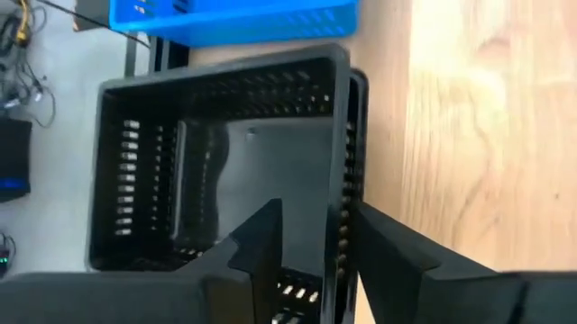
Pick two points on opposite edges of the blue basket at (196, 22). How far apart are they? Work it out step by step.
Real size ≈ 13.6 cm
Opposite edges: (110, 23), (356, 23)
Size in pixels = 356 - 110 = 246 px
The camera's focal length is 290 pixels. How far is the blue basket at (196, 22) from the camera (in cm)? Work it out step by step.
Depth = focal length · real size / size in pixels = 290 · 13.6 / 246 = 16.0 cm
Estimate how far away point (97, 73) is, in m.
1.594
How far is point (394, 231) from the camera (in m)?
0.077
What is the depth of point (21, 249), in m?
1.825
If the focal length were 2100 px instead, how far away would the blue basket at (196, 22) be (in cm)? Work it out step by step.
Depth = focal length · real size / size in pixels = 2100 · 13.6 / 246 = 116.1 cm
